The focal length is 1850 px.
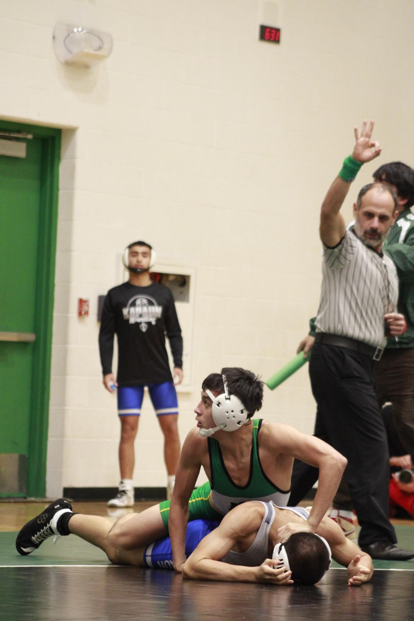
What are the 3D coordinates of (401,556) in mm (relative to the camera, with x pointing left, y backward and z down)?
(-866, -8259, 1098)

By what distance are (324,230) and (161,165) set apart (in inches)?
264

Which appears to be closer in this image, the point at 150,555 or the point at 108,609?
the point at 108,609

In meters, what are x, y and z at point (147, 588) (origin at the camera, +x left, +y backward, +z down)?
(0.20, -6.26, 0.94)

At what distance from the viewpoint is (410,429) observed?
936cm

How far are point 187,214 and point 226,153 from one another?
28.8 inches

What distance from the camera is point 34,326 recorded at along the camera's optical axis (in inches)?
553

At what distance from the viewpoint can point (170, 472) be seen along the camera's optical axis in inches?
518

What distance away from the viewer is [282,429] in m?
6.93

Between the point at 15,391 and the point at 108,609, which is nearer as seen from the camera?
the point at 108,609

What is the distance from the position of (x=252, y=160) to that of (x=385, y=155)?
1709mm

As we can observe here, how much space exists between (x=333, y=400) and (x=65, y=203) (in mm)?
5840

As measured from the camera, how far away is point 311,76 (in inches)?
635

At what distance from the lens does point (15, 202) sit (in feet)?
45.4

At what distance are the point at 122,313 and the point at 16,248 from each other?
3.86 feet

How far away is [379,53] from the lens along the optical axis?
16801 millimetres

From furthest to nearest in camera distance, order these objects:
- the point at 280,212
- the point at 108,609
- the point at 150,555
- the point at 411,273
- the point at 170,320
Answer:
the point at 280,212
the point at 170,320
the point at 411,273
the point at 150,555
the point at 108,609

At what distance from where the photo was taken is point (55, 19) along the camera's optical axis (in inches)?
534

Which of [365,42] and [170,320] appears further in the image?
[365,42]

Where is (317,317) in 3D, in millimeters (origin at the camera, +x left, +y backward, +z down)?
(-518, -8661, 35)

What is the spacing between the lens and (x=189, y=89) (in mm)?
14870

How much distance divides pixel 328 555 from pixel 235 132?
30.2 feet

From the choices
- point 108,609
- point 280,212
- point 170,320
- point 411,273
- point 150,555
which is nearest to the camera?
point 108,609
